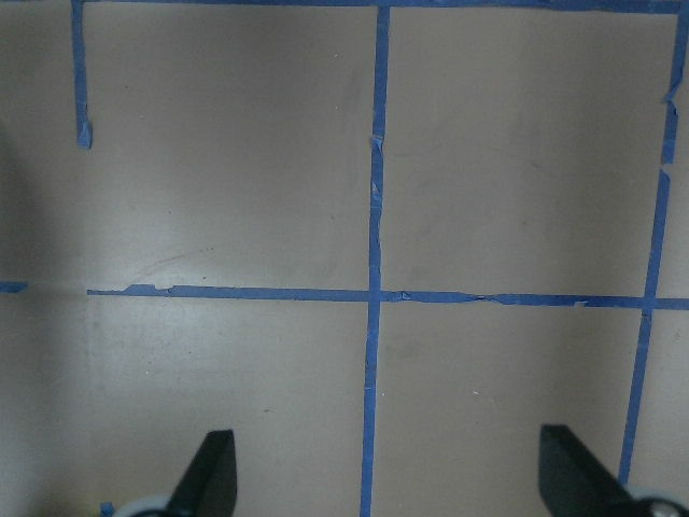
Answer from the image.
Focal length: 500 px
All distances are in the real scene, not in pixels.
Measure the spot at <382, 114> to the spot at <209, 294>, straight line.
Answer:
about 0.212 m
Measure the spot at <11, 120> to the spot at <361, 441>, straight line.
Answer:
about 0.406 m
Measure the spot at <484, 163> to the spot at <79, 187>, straight line.
Answer:
about 0.339 m
Are the camera and the spot at <181, 44> less than 0.52 m apart?
Answer:
yes
Depth to the spot at <361, 441>, please.
Answer:
about 0.455 m
How far does the camera sit from the spot at <382, 114>?
Answer:
about 0.404 m
